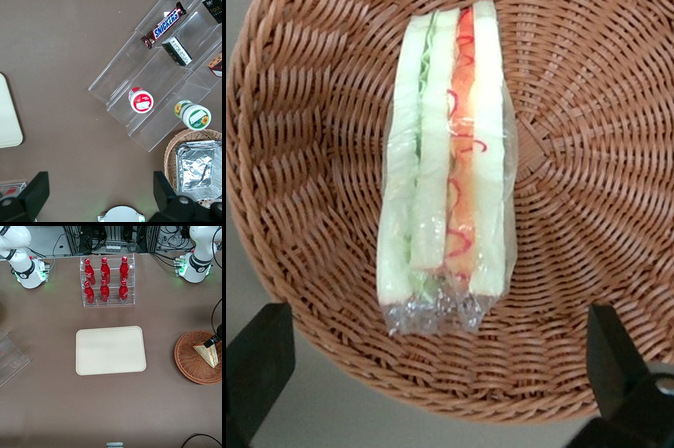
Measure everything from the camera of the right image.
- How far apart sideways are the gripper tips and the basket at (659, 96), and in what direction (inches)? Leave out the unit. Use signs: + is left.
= -4.4
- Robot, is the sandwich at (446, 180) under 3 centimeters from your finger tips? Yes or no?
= no
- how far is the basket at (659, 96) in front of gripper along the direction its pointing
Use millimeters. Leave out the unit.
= 125
